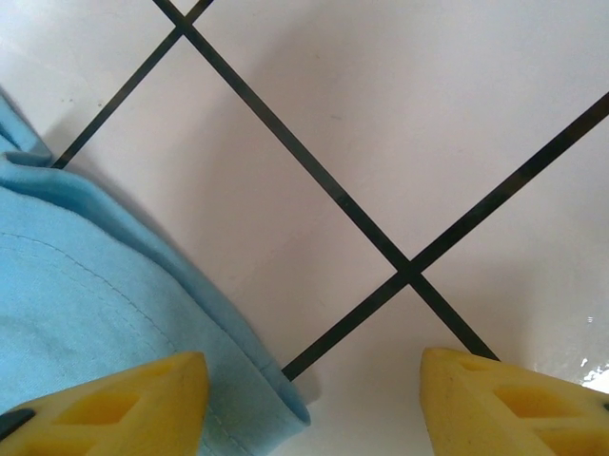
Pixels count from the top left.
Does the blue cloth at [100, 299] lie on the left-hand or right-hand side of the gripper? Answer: left
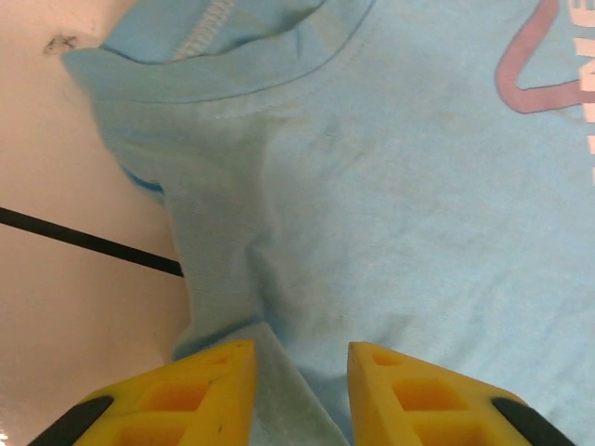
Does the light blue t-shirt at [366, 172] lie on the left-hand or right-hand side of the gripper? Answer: right
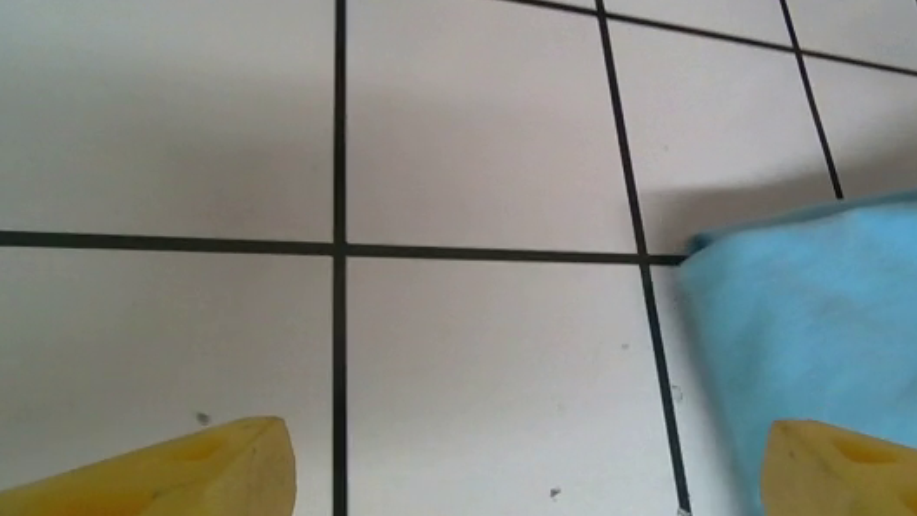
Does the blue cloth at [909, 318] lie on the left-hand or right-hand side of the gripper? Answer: right
